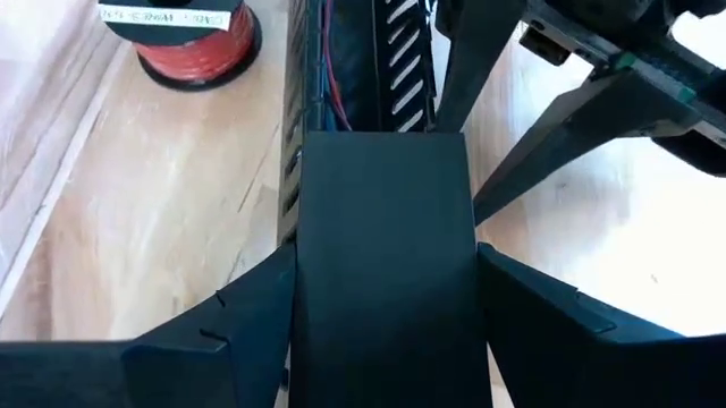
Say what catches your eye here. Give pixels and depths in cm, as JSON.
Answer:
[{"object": "wide flat black bar", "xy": [383, 204], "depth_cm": 10.4}]

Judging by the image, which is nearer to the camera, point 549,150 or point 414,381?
point 414,381

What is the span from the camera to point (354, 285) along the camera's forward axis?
0.095 metres

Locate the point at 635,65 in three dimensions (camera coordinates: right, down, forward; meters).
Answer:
(0.092, -0.047, 0.122)

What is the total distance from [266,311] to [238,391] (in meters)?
0.016

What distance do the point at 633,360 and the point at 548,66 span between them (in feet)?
0.617

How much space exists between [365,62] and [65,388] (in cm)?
14.3

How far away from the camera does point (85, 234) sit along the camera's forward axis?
0.546ft

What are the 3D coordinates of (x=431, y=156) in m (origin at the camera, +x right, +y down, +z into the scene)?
(0.021, -0.014, 0.109)

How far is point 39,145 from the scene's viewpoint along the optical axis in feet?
0.588

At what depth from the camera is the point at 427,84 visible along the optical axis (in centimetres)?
14.9

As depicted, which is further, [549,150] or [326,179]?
[549,150]

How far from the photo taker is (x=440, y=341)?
90 mm

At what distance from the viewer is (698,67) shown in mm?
123

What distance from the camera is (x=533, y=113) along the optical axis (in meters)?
0.191

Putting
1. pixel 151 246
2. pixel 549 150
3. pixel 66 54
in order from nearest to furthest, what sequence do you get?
pixel 549 150
pixel 151 246
pixel 66 54

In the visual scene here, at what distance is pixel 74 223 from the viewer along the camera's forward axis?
168 mm

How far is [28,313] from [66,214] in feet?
0.145
